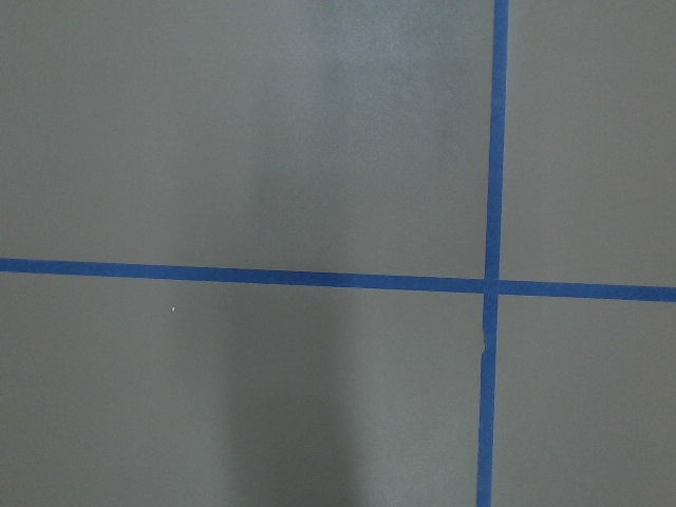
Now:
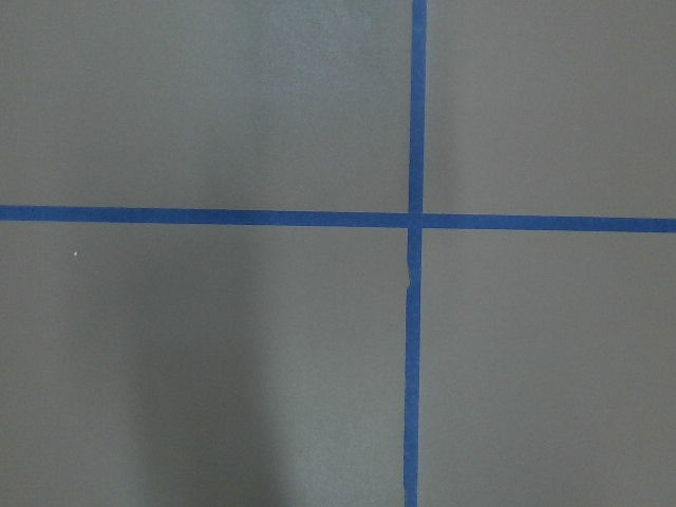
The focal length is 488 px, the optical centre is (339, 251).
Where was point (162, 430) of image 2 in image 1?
[244, 477]
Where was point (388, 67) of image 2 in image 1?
[467, 138]
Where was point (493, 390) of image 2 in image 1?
[569, 458]
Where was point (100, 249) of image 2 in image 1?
[196, 305]
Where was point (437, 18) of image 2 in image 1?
[516, 91]
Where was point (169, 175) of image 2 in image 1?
[259, 239]
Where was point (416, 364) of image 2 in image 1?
[490, 429]
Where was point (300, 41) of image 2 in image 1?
[383, 115]
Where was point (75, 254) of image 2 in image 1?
[173, 308]
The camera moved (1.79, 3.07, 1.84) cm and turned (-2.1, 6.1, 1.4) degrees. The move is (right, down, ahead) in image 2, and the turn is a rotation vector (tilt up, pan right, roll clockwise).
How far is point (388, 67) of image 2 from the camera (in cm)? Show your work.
In image 1: (467, 138)
Lens distortion: small
With the camera's turn undone = (467, 138) rotated by (2.1, -6.1, -1.4) degrees = (411, 119)
Parallax in y = 119 − 67 = 52 px
Pixels from centre = 119 − 251 = -132 px
Depth = (focal length × move down − pixels from centre × move ahead) / parallax = (488 × 3.07 − (-132) × 1.84) / 52 = (1498.16 − (-242.88)) / 52 = 1741.04 / 52 = 33.5 cm
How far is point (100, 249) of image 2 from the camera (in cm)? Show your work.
In image 1: (196, 305)
Lens distortion: small
With the camera's turn undone = (196, 305) rotated by (2.1, -6.1, -1.4) degrees = (139, 293)
Parallax in y = 293 − 249 = 44 px
Pixels from centre = 293 − 251 = 42 px
Depth = (focal length × move down − pixels from centre × move ahead) / parallax = (488 × 3.07 − 42 × 1.84) / 44 = (1498.16 − 77.28) / 44 = 1420.88 / 44 = 32.3 cm
